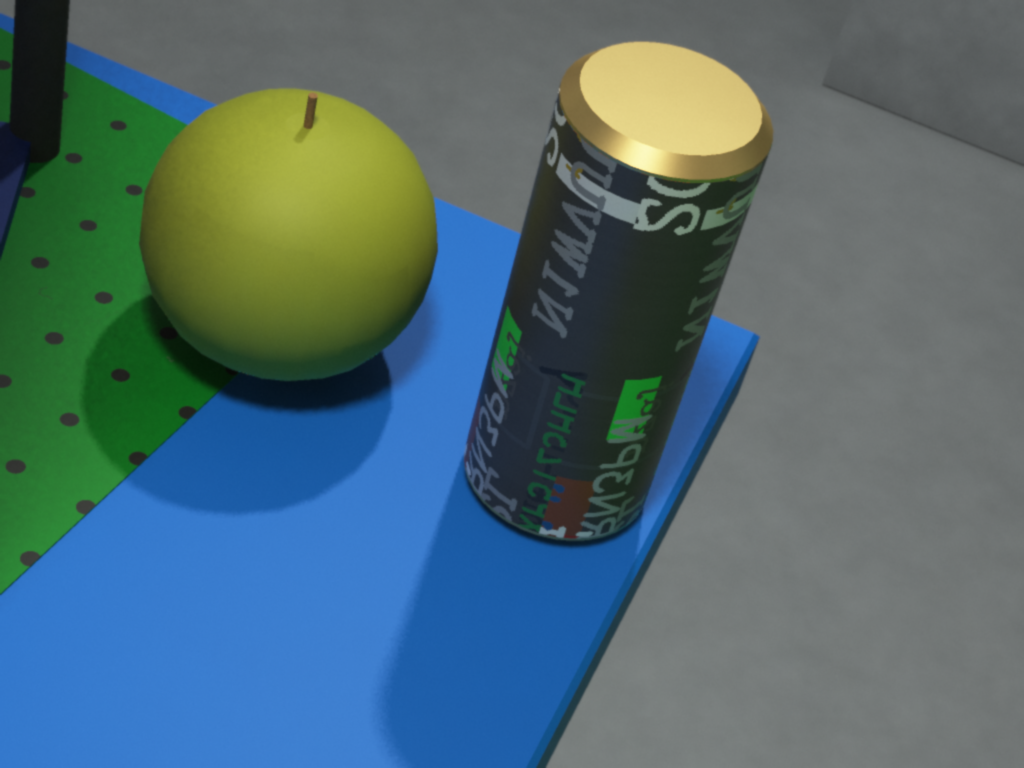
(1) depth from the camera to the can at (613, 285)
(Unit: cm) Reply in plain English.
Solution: That's 51 cm.
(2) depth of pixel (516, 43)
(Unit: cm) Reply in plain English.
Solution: That's 236 cm.
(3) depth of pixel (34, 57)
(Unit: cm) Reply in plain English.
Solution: That's 62 cm.
